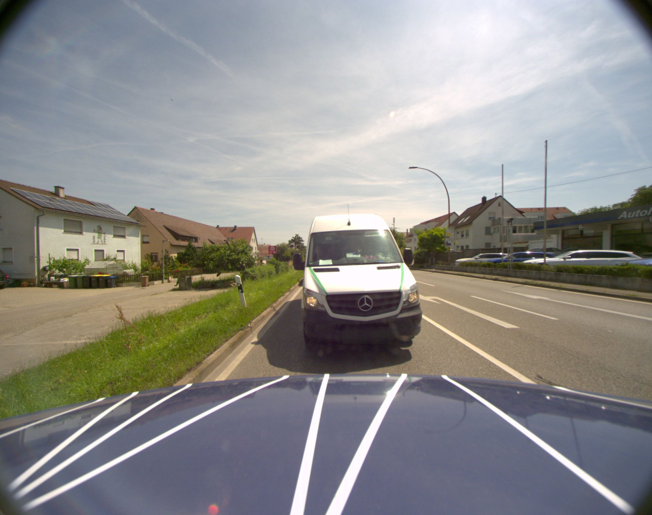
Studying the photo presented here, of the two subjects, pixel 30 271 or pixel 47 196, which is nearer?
pixel 30 271

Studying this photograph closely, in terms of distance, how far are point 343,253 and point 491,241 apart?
45.4 m

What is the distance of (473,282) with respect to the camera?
12.9m

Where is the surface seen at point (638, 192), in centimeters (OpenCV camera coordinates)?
(4609, -1001, 3394)

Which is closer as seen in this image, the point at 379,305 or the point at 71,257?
the point at 379,305

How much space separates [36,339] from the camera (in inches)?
265

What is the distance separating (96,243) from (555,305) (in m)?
35.8

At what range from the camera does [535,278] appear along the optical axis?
38.5ft

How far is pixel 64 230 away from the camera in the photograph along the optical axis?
21.3 meters

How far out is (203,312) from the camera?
7.94m

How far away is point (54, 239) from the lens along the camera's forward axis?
67.2 ft

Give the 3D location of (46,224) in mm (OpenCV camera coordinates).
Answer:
(-24362, -3073, 19880)

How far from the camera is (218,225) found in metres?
72.9

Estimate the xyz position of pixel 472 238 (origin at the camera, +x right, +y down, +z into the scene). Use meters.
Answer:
(26.10, -3.81, 41.10)

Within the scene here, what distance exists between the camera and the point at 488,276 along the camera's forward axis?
14699mm

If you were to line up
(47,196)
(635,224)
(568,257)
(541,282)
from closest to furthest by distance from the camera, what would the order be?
(541,282)
(568,257)
(635,224)
(47,196)

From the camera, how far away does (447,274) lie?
17852 millimetres

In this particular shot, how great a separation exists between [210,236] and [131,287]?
33673 millimetres

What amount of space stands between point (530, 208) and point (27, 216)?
3727 inches

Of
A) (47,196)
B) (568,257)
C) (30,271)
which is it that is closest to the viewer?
(568,257)

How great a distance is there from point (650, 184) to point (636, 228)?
29.9 metres

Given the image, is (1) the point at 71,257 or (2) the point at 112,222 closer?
(1) the point at 71,257

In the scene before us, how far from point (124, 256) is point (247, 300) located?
29279 mm
